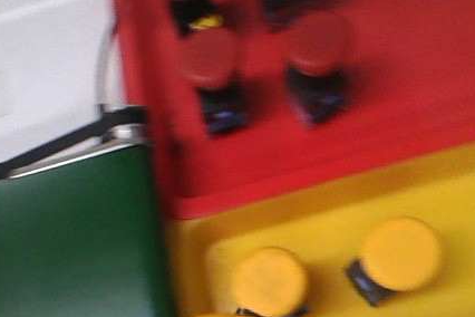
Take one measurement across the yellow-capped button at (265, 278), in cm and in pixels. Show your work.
Real span ≈ 3.8 cm
Endpoints: (236, 267), (305, 295)
Span in pixels = √((305 − 236)² + (295 − 267)²) = 74 px
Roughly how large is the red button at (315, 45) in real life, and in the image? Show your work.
Real span ≈ 3.7 cm
Endpoints: (314, 76), (318, 12)
Span in pixels = √((318 − 314)² + (76 − 12)²) = 64 px
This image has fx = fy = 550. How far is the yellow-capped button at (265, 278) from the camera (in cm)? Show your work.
Distance from the camera = focal length × real span ÷ span in pixels = 550 × 3.8 ÷ 74 = 28.2 cm
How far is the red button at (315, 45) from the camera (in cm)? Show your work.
Distance from the camera = focal length × real span ÷ span in pixels = 550 × 3.7 ÷ 64 = 31.8 cm
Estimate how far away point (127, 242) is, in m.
0.301
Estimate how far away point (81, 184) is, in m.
0.314
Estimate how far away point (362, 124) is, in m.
0.371
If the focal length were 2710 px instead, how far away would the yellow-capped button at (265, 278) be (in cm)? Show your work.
Distance from the camera = focal length × real span ÷ span in pixels = 2710 × 3.8 ÷ 74 = 139.2 cm
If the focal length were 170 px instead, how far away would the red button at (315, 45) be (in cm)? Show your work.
Distance from the camera = focal length × real span ÷ span in pixels = 170 × 3.7 ÷ 64 = 9.8 cm
